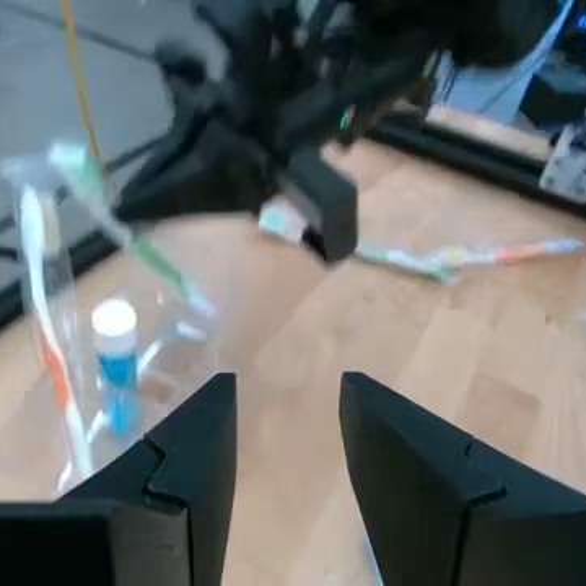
> Report the distance the cup at (111,367) lies ahead of the fingertips along the gripper's heading. (Unit: cm)
Roughly 15.5cm
> With respect to the gripper, is the cup at (111,367) located on the left or on the right?
Left
